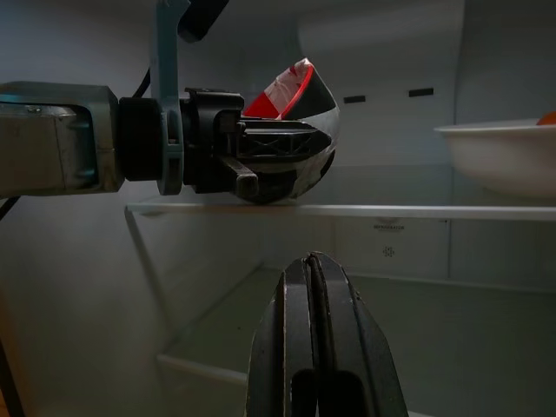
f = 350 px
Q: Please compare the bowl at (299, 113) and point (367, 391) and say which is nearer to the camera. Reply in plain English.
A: Of the bowl at (299, 113) and point (367, 391), the shallower in depth is point (367, 391).
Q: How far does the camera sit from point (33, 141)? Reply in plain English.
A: Relative to the camera, point (33, 141) sits at a depth of 15.8 centimeters.
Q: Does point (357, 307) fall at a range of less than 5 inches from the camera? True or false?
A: true
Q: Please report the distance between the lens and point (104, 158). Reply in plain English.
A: Point (104, 158) is at a depth of 18.1 centimeters.
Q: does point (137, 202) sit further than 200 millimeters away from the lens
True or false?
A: true
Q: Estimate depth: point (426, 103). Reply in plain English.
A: Point (426, 103) has a depth from the camera of 51.3 centimeters.
